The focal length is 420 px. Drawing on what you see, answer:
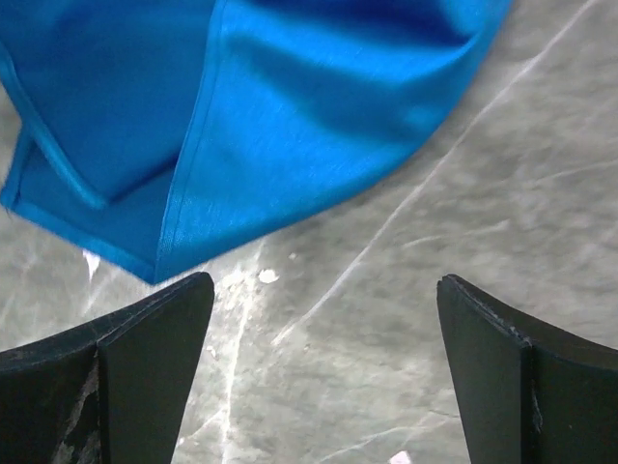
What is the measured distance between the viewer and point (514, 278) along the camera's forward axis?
0.178 metres

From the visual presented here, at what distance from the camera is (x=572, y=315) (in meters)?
0.175

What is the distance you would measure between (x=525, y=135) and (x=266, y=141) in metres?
0.111

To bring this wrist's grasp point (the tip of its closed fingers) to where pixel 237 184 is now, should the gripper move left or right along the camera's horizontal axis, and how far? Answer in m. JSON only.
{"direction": "left", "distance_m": 0.036}

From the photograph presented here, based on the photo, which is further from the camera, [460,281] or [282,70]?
[282,70]

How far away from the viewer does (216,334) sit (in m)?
0.204

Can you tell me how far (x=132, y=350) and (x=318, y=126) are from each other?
0.378 ft

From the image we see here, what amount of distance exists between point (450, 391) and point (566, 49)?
157 mm

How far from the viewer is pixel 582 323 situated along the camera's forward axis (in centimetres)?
17.4

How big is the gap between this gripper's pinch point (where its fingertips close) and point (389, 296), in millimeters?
51

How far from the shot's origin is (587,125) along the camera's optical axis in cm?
16.7

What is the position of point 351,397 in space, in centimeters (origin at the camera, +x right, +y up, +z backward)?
(2.0, -7.7, -19.5)

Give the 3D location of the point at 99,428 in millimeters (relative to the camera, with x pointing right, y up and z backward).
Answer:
(-40, -38, -83)

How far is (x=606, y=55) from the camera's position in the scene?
6.43 inches

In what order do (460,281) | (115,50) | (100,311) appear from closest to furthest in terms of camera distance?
1. (460,281)
2. (115,50)
3. (100,311)

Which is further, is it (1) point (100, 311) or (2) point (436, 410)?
(1) point (100, 311)

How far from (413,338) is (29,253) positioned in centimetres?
19.2

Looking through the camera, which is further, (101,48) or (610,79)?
(101,48)

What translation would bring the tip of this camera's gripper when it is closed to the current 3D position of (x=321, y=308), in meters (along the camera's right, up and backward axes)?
(0.000, -0.017, -0.045)

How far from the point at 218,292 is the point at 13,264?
10.8 cm

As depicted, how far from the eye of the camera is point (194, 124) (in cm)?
18.3

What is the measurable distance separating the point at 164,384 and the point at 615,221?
183 mm

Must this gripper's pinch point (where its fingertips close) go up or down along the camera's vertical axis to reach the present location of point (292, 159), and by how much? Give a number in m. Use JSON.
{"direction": "up", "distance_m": 0.049}

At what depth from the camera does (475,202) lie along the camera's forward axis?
17.8 cm

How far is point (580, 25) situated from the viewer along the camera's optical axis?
164mm

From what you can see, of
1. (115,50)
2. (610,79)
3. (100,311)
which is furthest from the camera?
(100,311)

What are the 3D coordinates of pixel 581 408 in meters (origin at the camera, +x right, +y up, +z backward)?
(0.040, -0.026, -0.057)
